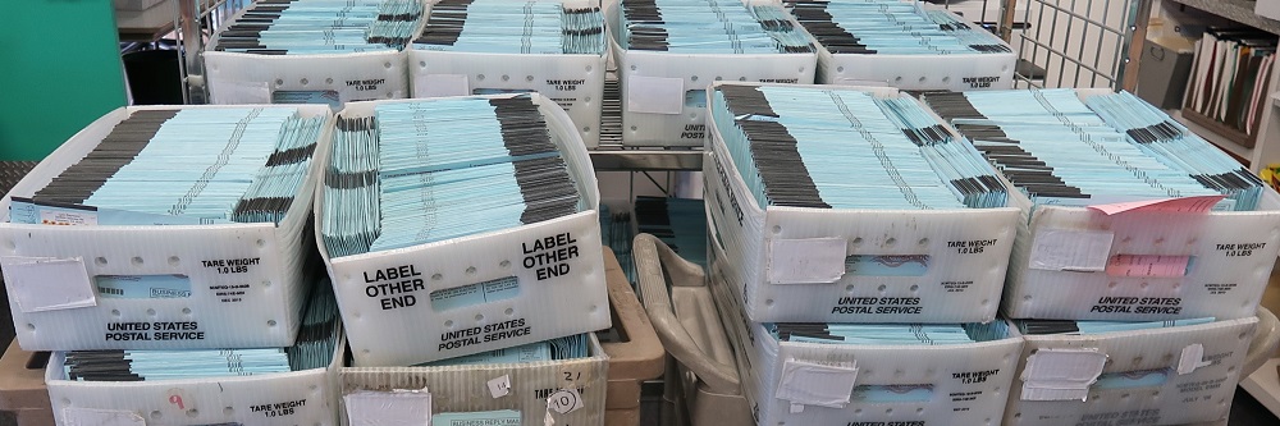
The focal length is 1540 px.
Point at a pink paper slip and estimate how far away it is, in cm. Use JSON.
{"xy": [1162, 205], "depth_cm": 158.0}
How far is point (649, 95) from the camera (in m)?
1.985
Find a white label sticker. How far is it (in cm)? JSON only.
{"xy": [817, 383], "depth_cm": 162.3}
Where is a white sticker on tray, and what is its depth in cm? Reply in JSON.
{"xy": [1072, 250], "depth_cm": 161.3}
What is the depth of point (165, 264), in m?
1.501
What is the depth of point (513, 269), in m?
1.536
